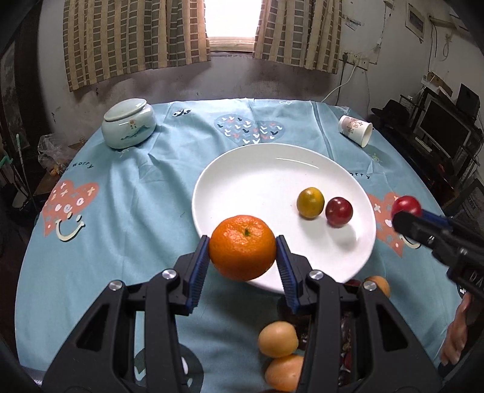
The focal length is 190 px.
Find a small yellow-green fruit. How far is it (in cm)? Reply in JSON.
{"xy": [310, 202], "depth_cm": 22.7}
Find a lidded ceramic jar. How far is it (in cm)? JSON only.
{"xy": [129, 123], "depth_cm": 31.7}
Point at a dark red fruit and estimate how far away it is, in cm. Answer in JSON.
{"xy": [339, 212], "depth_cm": 21.8}
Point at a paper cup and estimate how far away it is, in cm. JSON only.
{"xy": [355, 130], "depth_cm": 39.1}
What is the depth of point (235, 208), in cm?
25.5
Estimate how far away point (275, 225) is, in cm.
23.8
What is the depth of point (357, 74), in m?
0.837
